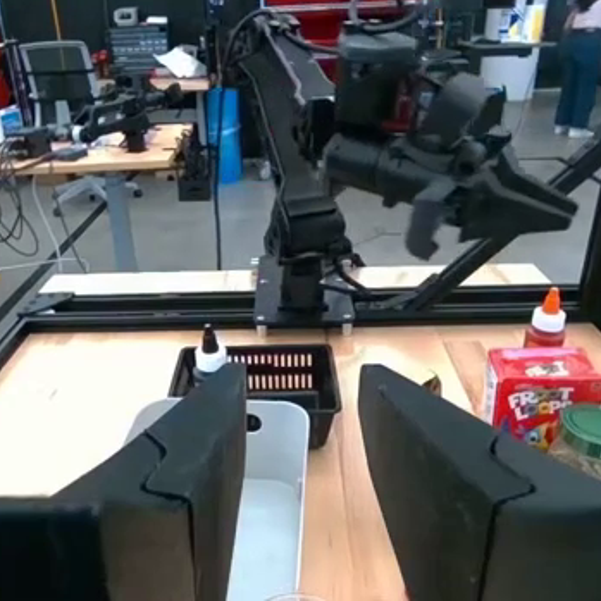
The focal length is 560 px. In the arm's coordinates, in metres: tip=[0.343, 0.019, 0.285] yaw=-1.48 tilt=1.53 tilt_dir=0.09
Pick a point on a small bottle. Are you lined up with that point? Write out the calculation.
Small bottle: pixel (209, 352)
Going straight down, the gripper lands: below the image
Offset right in the image ≈ -0.056 m
Offset up in the image ≈ 0.340 m
Image right, in the arm's axes = (cos(yaw), sin(yaw)) = (cos(-1.48), sin(-1.48)) = (0.091, -0.996)
Image up, in the arm's axes = (-sin(yaw), cos(yaw)) = (0.996, 0.091)
Move = offset right × image right + offset up × image up = -0.056 × (0.091, -0.996) + 0.340 × (0.996, 0.091) = (0.334, 0.087) m
Goal = tip + move = (0.343, 0.019) + (0.334, 0.087) = (0.677, 0.106) m
Length of the move = √(0.334² + 0.087²) = 0.345 m
Lined up (within 0.02 m)? 0.345 ≥ 0.02, so no
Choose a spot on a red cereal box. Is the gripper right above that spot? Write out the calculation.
Red cereal box: pixel (543, 377)
Going straight down, the gripper lands: below the image
Offset right in the image ≈ 0.176 m
Offset up in the image ≈ 0.227 m
Image right, in the arm's axes = (cos(yaw), sin(yaw)) = (cos(-1.48), sin(-1.48)) = (0.091, -0.996)
Image up, in the arm's axes = (-sin(yaw), cos(yaw)) = (0.996, 0.091)
Move = offset right × image right + offset up × image up = 0.176 × (0.091, -0.996) + 0.227 × (0.996, 0.091) = (0.242, -0.155) m
Goal = tip + move = (0.343, 0.019) + (0.242, -0.155) = (0.585, -0.136) m
Length of the move = √(0.242² + (-0.155)²) = 0.287 m
Lined up (within 0.02 m)? 0.287 ≥ 0.02, so no
